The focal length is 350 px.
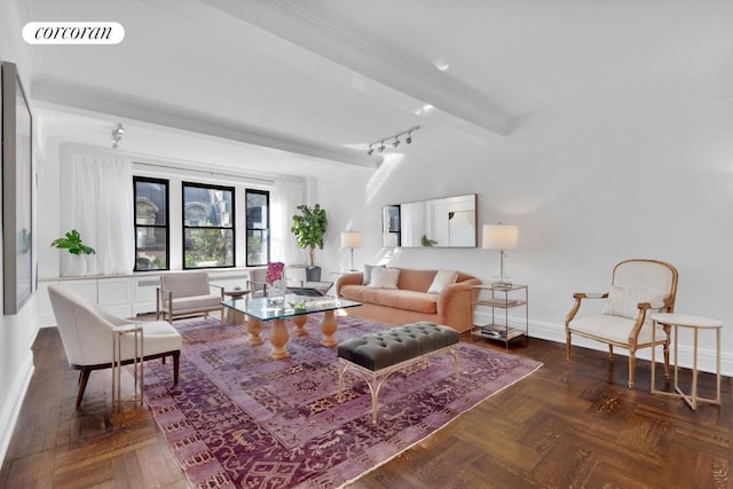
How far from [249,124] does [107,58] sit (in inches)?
68.8

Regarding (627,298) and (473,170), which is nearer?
(627,298)

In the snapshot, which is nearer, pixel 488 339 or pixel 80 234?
pixel 488 339

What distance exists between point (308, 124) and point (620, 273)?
3995mm

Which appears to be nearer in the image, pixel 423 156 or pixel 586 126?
pixel 586 126

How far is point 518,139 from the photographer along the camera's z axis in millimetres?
4512

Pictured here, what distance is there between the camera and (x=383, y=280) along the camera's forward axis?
567 centimetres

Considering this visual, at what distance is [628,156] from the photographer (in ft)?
12.1

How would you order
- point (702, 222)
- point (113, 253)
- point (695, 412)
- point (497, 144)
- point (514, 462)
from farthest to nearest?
point (113, 253) → point (497, 144) → point (702, 222) → point (695, 412) → point (514, 462)

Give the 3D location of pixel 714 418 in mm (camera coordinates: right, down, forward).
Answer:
(2394, 1199, 2391)

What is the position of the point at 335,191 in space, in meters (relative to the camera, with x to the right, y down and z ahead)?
(-0.69, -1.15, 7.59)

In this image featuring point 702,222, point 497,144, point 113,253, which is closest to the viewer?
point 702,222

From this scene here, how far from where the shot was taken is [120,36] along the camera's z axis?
2.54 meters

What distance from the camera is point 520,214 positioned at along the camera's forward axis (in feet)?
14.9

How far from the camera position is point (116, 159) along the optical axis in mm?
5750

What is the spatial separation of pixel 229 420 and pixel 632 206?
4291 mm

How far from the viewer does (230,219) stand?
7371mm

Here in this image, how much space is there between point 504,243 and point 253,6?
3393 millimetres

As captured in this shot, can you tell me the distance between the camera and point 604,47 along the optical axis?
2.87 m

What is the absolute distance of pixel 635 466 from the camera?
6.19ft

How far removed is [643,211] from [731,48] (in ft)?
4.86

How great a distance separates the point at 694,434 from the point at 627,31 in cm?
287

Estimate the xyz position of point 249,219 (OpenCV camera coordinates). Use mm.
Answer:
(-2592, -556, 7664)
